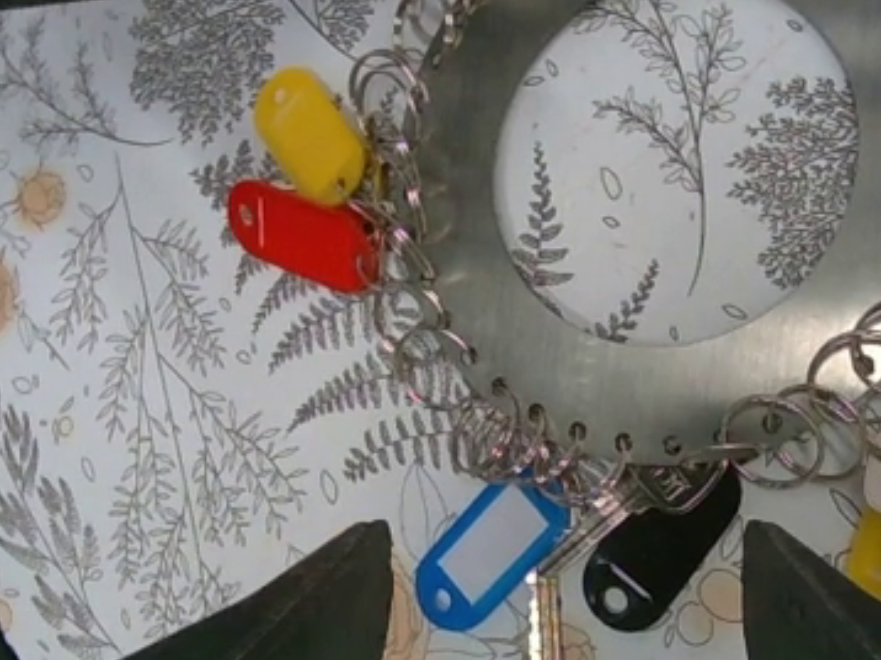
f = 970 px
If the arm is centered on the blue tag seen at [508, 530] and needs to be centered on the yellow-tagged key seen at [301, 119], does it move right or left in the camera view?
left

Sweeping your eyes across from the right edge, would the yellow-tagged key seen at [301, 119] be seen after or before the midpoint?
after

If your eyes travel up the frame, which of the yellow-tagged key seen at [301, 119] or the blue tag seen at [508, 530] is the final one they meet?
the yellow-tagged key

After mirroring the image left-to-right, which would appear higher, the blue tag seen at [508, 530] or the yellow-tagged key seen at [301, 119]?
the yellow-tagged key

